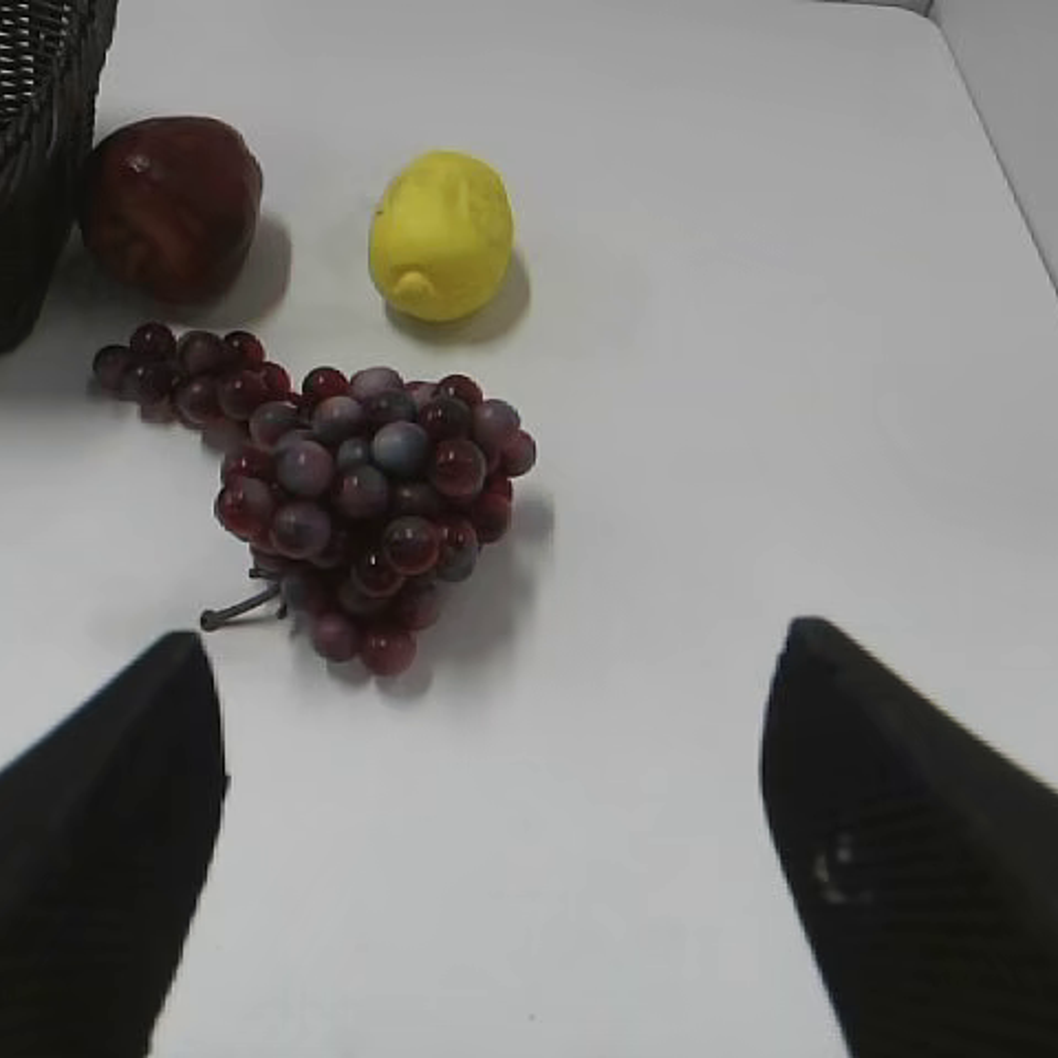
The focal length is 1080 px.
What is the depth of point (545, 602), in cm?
39.9
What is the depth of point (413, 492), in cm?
34.2
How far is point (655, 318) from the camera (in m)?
0.496
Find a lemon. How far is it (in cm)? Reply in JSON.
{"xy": [444, 234], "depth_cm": 44.2}
